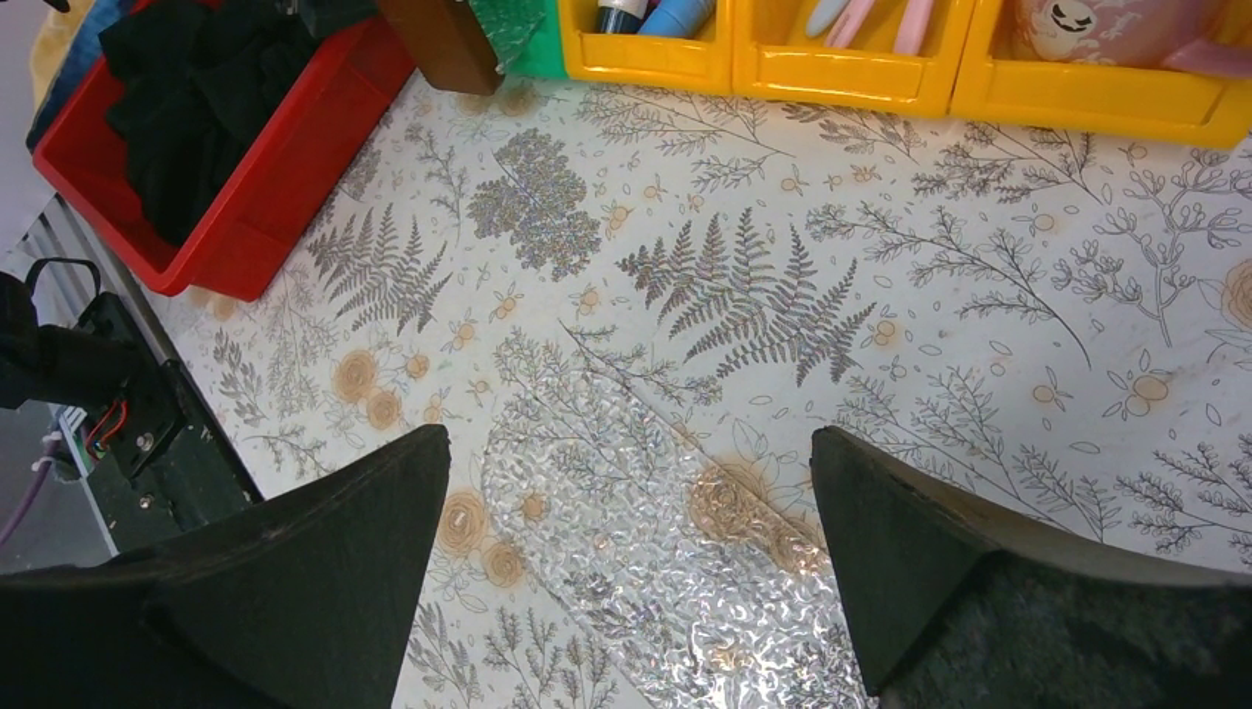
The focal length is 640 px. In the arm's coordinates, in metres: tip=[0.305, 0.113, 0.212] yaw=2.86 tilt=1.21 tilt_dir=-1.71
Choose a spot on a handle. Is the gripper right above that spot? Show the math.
Handle: pixel (1206, 58)
Going straight down, the gripper lands at: (779, 509)
Gap right in the picture ~ 0.205 m
Gap up in the picture ~ 0.179 m
Picture right, in the arm's axes = (cos(yaw), sin(yaw)) = (cos(2.86), sin(2.86)) = (-0.961, 0.278)
Picture up, in the arm's axes = (-sin(yaw), cos(yaw)) = (-0.278, -0.961)
Move = gap right * picture right + gap up * picture up = 0.205 * (-0.961, 0.278) + 0.179 * (-0.278, -0.961) = (-0.247, -0.115) m
New position = tip + move = (0.305, 0.113) + (-0.247, -0.115) = (0.058, -0.002) m
Length of the move = sqrt((-0.247)**2 + (-0.115)**2) = 0.272 m
Lined up (within 0.02 m)? 0.272 >= 0.02, so no
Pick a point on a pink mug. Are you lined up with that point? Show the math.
Pink mug: pixel (1128, 33)
Going straight down, the gripper lands at: (779, 509)
Gap right in the picture ~ 0.175 m
Gap up in the picture ~ 0.189 m
Picture right, in the arm's axes = (cos(yaw), sin(yaw)) = (cos(2.86), sin(2.86)) = (-0.961, 0.278)
Picture up, in the arm's axes = (-sin(yaw), cos(yaw)) = (-0.278, -0.961)
Move = gap right * picture right + gap up * picture up = 0.175 * (-0.961, 0.278) + 0.189 * (-0.278, -0.961) = (-0.221, -0.133) m
New position = tip + move = (0.305, 0.113) + (-0.221, -0.133) = (0.084, -0.020) m
Length of the move = sqrt((-0.221)**2 + (-0.133)**2) = 0.258 m
Lined up (within 0.02 m)? 0.258 >= 0.02, so no
